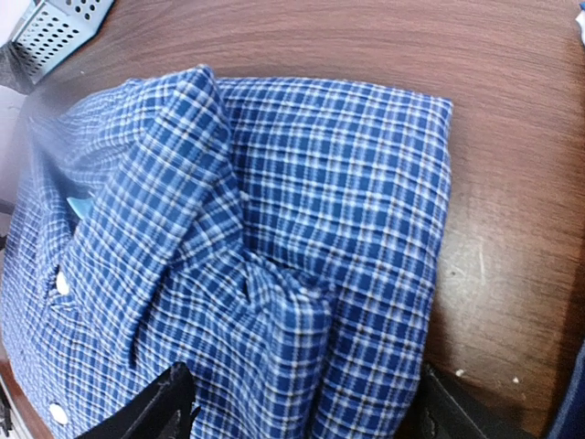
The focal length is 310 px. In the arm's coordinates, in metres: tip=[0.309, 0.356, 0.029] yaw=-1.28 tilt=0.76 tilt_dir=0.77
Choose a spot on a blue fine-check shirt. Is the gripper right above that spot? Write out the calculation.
Blue fine-check shirt: pixel (254, 244)
Going straight down, the gripper lands at: (302, 383)
Offset right in the picture ≈ -0.010 m
Offset up in the picture ≈ 0.047 m
Picture right, in the arm's axes = (cos(yaw), sin(yaw)) = (cos(-1.28), sin(-1.28)) = (0.287, -0.958)
Picture up, in the arm's axes = (-sin(yaw), cos(yaw)) = (0.958, 0.287)
Move = offset right × picture right + offset up × picture up = -0.010 × (0.287, -0.958) + 0.047 × (0.958, 0.287) = (0.042, 0.023) m
Goal = tip + move = (0.309, 0.356) + (0.042, 0.023) = (0.351, 0.379) m
Distance to move = √(0.042² + 0.023²) = 0.048 m
Lined up (within 0.02 m)? 0.048 ≥ 0.02, so no
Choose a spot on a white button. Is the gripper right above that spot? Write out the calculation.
White button: pixel (58, 413)
Going straight down, the gripper lands at: (302, 383)
Offset right in the picture ≈ -0.126 m
Offset up in the picture ≈ -0.042 m
Picture right, in the arm's axes = (cos(yaw), sin(yaw)) = (cos(-1.28), sin(-1.28)) = (0.287, -0.958)
Picture up, in the arm's axes = (-sin(yaw), cos(yaw)) = (0.958, 0.287)
Move = offset right × picture right + offset up × picture up = -0.126 × (0.287, -0.958) + (-0.042) × (0.958, 0.287) = (-0.076, 0.109) m
Goal = tip + move = (0.309, 0.356) + (-0.076, 0.109) = (0.233, 0.465) m
Distance to move = √((-0.076)² + 0.109²) = 0.133 m
Lined up (within 0.02 m)? 0.133 ≥ 0.02, so no
